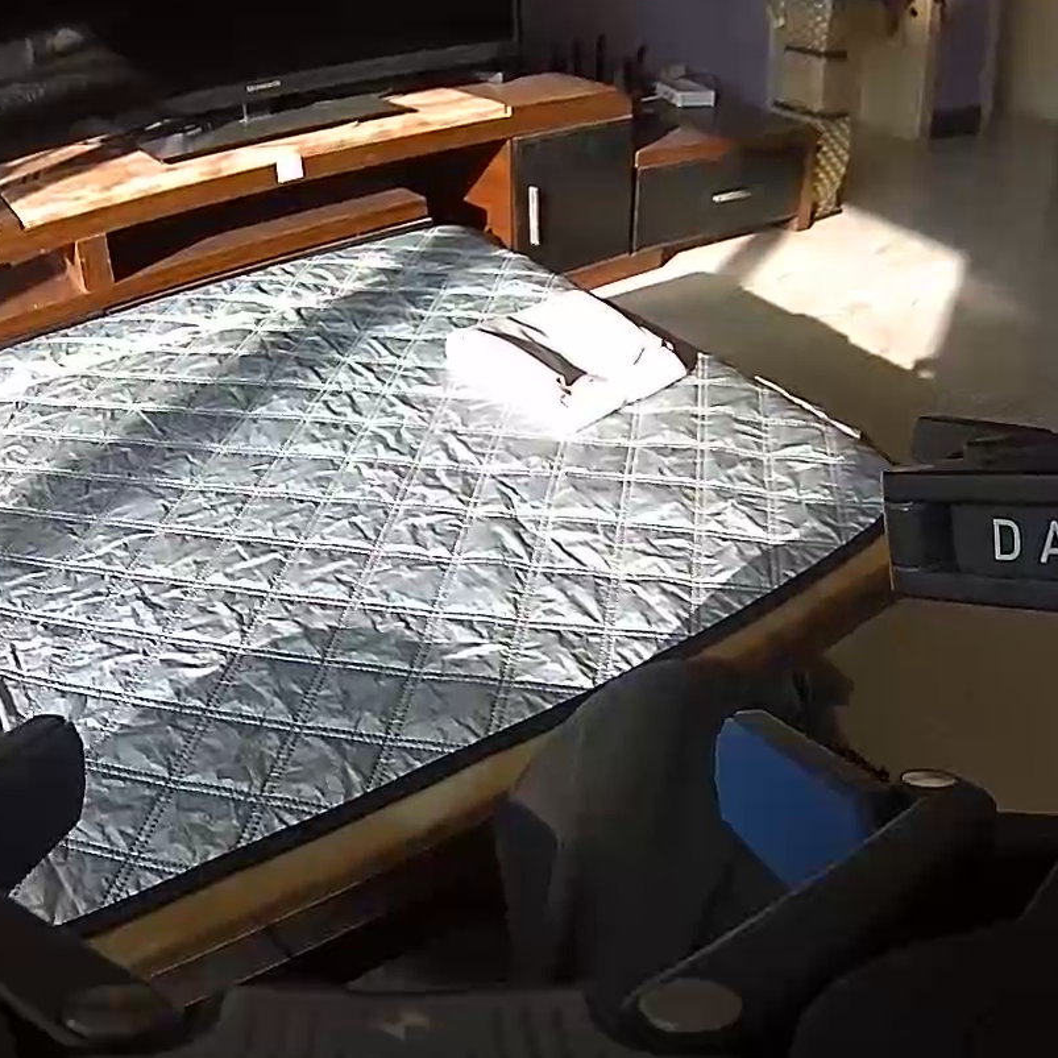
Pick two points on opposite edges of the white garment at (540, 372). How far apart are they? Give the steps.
True span ≈ 15.0 cm
Edge pixels: (480, 395), (650, 331)
Span in the image = √((650 − 480)² + (395 − 331)²) = 182 px
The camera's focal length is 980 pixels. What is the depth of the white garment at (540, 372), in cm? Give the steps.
Depth = focal length × true span / span in the image = 980 × 15.0 / 182 = 80.8 cm
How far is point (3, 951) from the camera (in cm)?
6.7
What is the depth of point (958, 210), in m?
2.318
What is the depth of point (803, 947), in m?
0.066
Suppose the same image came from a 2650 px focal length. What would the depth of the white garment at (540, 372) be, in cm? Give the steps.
Depth = focal length × true span / span in the image = 2650 × 15.0 / 182 = 218.4 cm
